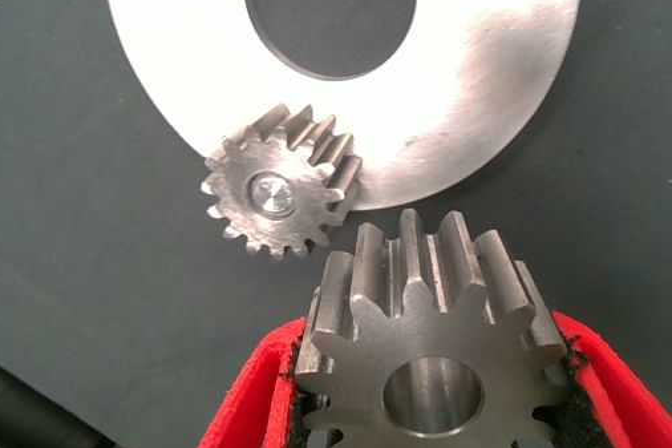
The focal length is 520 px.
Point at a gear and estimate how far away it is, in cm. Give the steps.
Pixel: (432, 346)
Opposite edges: (309, 323), (567, 384)
Size in pixels = sqrt((567 - 309)**2 + (384 - 323)**2) = 265 px
Actual size ~ 4.0 cm
Depth = focal length * actual size / size in pixels = 520 * 4.0 / 265 = 7.8 cm
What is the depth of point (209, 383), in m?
0.22
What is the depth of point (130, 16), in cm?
15.0
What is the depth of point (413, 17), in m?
0.14
